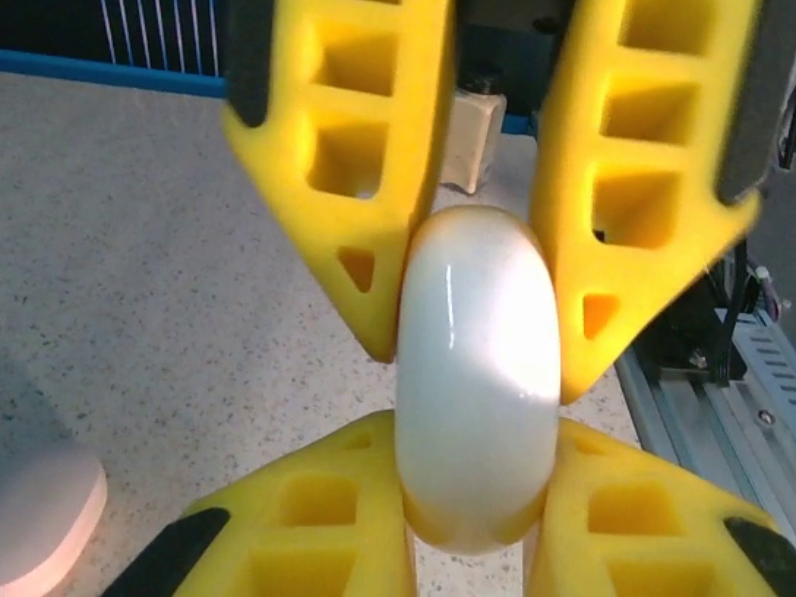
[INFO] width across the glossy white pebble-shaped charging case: 0.018 m
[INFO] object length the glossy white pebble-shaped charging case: 0.042 m
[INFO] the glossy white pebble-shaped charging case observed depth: 0.062 m
